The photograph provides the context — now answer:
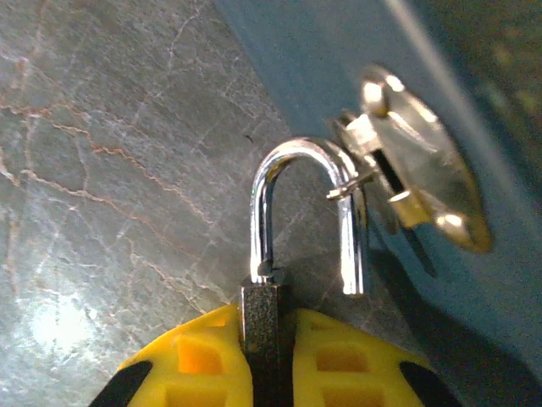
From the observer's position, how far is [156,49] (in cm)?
10.2

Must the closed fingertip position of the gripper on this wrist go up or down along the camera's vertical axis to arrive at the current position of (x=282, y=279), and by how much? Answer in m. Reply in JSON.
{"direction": "up", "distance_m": 0.018}

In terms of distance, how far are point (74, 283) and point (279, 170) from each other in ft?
0.235

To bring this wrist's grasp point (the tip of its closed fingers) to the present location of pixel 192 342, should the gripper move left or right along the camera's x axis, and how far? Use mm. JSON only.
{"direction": "left", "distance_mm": 18}

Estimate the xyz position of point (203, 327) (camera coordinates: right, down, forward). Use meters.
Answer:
(-0.017, 0.030, 0.079)

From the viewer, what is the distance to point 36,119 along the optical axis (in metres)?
0.099

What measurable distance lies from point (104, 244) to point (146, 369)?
0.157ft

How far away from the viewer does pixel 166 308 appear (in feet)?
0.317

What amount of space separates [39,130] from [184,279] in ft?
0.207

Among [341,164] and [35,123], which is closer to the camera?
[341,164]

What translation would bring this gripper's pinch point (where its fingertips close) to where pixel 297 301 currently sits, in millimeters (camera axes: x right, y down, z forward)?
(6, -6, 4)

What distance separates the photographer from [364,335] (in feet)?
0.245

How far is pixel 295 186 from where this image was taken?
10.0 centimetres

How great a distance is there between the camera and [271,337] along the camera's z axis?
2.73 inches

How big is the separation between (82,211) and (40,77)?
0.143 feet

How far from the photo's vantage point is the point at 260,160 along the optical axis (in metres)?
0.100

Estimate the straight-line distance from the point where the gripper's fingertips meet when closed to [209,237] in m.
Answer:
0.032

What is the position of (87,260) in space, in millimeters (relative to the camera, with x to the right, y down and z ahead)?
(-55, 18, 97)

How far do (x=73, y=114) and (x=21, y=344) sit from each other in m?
0.069

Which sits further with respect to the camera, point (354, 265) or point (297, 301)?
point (297, 301)

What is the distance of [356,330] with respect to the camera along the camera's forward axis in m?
0.077

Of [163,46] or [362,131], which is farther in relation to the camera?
[163,46]

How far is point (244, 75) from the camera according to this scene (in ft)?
0.335

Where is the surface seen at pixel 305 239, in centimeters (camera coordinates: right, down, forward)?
(0.9, 1.2, 9.9)
